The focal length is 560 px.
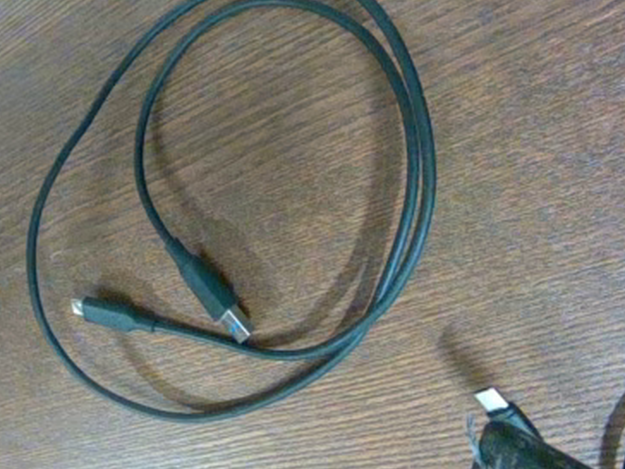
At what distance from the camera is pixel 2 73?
10.21 inches

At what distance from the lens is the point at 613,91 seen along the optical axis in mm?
191

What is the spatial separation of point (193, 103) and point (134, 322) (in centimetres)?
9.6

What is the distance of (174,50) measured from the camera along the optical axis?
9.08 inches

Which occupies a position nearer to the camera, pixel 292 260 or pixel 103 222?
pixel 292 260

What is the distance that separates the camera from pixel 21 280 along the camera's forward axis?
25.7 cm

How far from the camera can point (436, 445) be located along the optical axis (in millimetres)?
205

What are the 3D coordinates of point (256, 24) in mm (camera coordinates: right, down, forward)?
(-23, -84, 223)

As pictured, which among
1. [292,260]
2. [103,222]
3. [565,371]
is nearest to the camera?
[565,371]

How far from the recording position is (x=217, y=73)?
0.23m

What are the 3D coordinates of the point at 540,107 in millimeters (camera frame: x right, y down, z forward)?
(72, -41, 196)

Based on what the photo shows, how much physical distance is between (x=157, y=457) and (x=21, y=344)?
0.297ft

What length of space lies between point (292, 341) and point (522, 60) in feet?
0.41

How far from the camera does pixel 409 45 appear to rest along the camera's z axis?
0.21 m

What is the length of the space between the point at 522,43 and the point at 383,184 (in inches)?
2.48

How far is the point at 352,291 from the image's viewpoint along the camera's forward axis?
0.696ft

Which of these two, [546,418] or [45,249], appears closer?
[546,418]

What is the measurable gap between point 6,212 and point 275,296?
14.8 centimetres

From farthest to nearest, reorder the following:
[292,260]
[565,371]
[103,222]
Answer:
[103,222] → [292,260] → [565,371]

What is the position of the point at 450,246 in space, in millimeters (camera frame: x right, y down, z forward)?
(46, 4, 204)

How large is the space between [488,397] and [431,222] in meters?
0.06

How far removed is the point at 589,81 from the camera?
19.3 centimetres

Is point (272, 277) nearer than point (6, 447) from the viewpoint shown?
Yes
